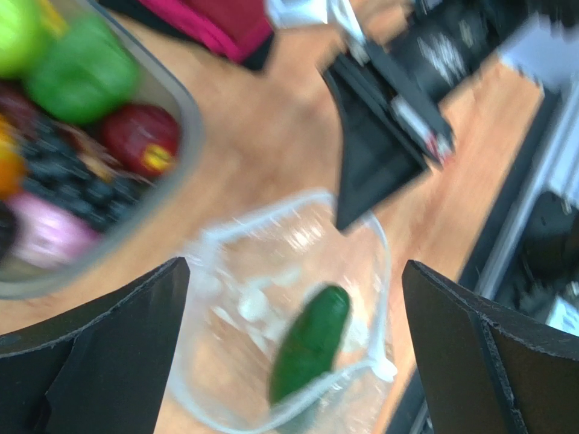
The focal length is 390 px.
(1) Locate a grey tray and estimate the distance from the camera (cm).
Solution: (184, 109), 36.8 cm
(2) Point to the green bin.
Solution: I don't see the green bin anywhere in the frame.
